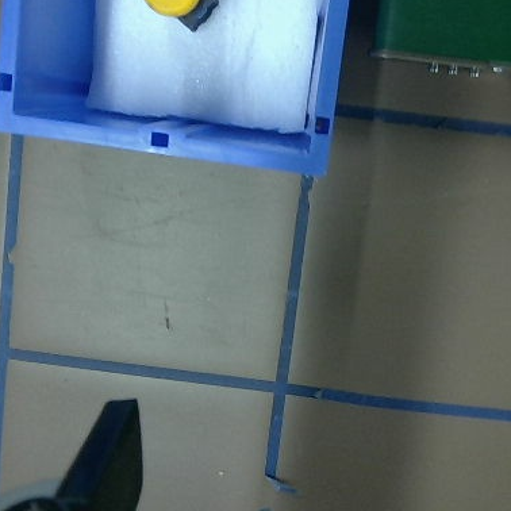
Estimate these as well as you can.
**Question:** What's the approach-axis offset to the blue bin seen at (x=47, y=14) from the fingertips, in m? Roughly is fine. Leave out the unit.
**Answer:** 0.26

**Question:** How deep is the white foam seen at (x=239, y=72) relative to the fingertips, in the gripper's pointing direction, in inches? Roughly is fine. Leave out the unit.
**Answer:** 13

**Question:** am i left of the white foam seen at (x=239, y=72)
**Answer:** No

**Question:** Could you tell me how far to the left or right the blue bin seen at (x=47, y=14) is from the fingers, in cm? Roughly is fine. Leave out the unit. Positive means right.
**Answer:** -16

